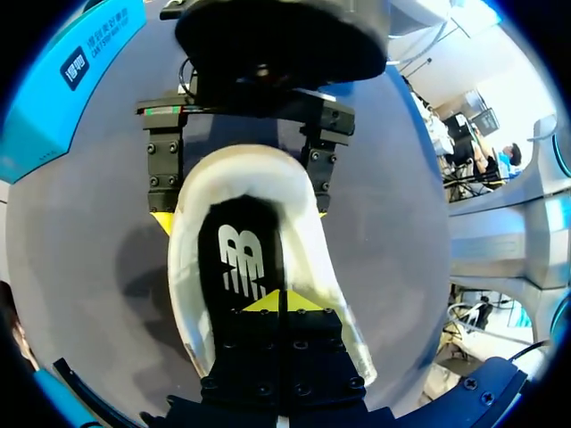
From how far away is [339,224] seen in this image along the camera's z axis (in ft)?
0.641

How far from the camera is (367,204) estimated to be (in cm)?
21.0

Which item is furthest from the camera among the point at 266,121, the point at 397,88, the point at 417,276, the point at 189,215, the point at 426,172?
the point at 397,88

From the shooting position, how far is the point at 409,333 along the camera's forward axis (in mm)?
215

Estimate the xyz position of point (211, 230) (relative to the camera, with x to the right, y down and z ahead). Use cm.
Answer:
(-4.8, 0.8, 11.8)

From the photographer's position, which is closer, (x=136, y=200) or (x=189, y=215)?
(x=189, y=215)

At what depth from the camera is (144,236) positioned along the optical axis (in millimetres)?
139

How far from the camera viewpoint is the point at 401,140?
253 millimetres

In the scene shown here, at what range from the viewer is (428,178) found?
26.5 cm

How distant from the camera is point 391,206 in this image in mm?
222

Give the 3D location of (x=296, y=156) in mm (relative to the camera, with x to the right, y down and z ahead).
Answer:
(13, -65, 191)

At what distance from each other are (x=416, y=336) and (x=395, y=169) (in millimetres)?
287

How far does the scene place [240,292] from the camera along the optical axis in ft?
0.381

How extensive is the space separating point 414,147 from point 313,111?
28.8 centimetres

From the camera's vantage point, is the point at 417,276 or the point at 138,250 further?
the point at 417,276

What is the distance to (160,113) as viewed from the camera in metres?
0.074

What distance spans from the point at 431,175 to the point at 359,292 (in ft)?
0.872

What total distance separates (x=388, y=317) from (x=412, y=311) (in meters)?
0.063

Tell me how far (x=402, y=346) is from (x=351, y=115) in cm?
33.2

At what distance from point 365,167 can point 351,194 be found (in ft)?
0.155

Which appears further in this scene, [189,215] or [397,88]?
[397,88]

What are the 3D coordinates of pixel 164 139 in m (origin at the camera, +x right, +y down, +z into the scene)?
(-0.067, -0.045, 0.084)

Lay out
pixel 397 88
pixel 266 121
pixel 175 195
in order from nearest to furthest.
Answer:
pixel 175 195 < pixel 266 121 < pixel 397 88
